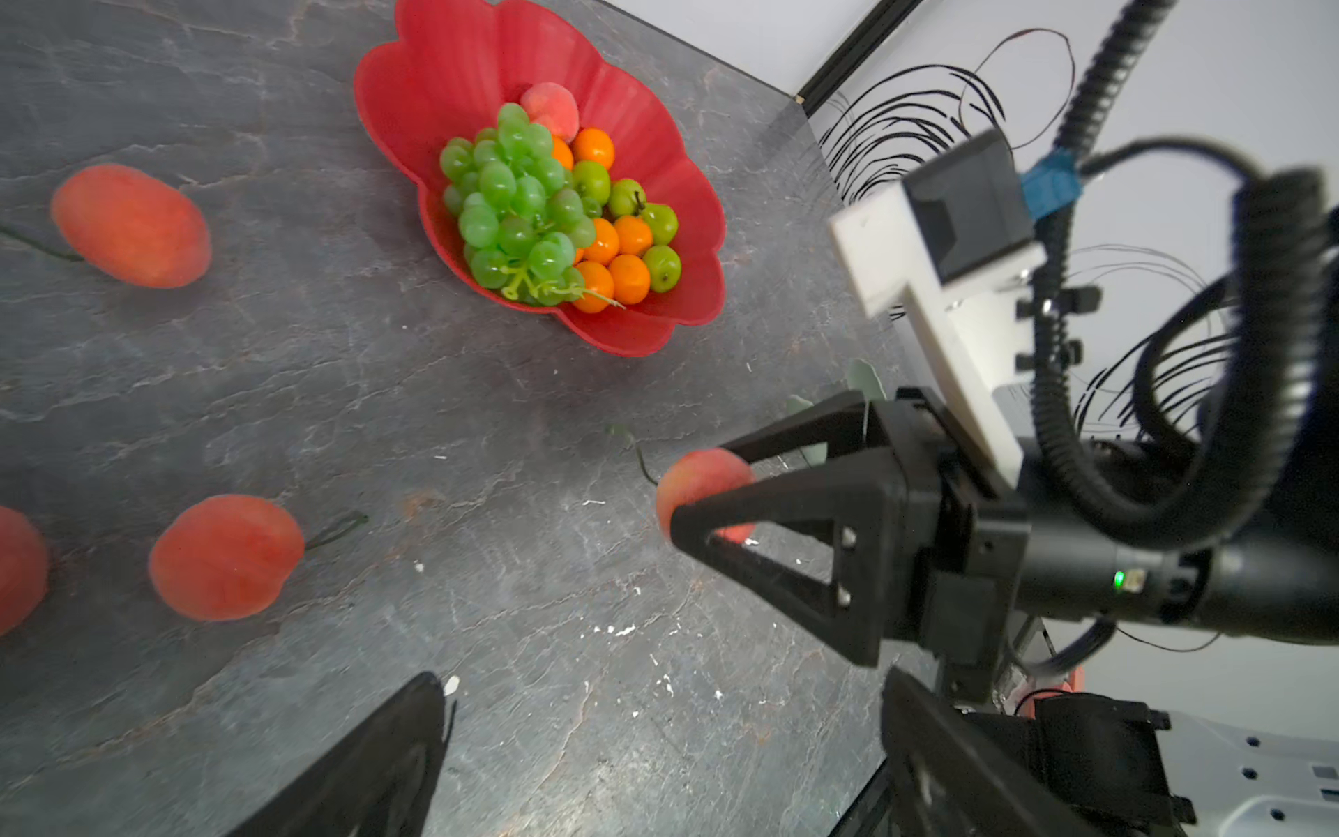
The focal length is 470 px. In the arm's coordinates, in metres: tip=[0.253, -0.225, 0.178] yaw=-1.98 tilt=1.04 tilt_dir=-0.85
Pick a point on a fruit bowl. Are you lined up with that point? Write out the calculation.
Fruit bowl: at (448, 72)
Where the gripper would land if it went straight down: (446, 675)
Offset right in the picture ≈ -0.063 m
Offset up in the picture ≈ 0.325 m
Picture right, in the arm's axes = (cos(yaw), sin(yaw)) = (cos(-1.98), sin(-1.98)) = (-0.398, -0.917)
Picture up, in the arm's axes = (-sin(yaw), cos(yaw)) = (0.917, -0.398)
Move = offset right × picture right + offset up × picture up = -0.063 × (-0.398, -0.917) + 0.325 × (0.917, -0.398) = (0.323, -0.072) m
Goal = tip + move = (0.253, -0.225) + (0.323, -0.072) = (0.576, -0.297) m
Length of the move = √(0.323² + (-0.072)²) = 0.331 m
Lined up (within 0.02 m)? 0.331 ≥ 0.02, so no
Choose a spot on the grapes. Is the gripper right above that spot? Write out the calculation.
Grapes: at (515, 196)
Where the gripper would land if it went straight down: (446, 675)
Offset right in the picture ≈ -0.020 m (measured parallel to the ground, though from here the point appears right of the landing spot)
Offset up in the picture ≈ 0.212 m
Picture right, in the arm's axes = (cos(yaw), sin(yaw)) = (cos(-1.98), sin(-1.98)) = (-0.398, -0.917)
Picture up, in the arm's axes = (-sin(yaw), cos(yaw)) = (0.917, -0.398)
Move = offset right × picture right + offset up × picture up = -0.020 × (-0.398, -0.917) + 0.212 × (0.917, -0.398) = (0.202, -0.066) m
Goal = tip + move = (0.253, -0.225) + (0.202, -0.066) = (0.455, -0.291) m
Length of the move = √(0.202² + (-0.066)²) = 0.213 m
Lined up (within 0.02 m)? 0.213 ≥ 0.02, so no
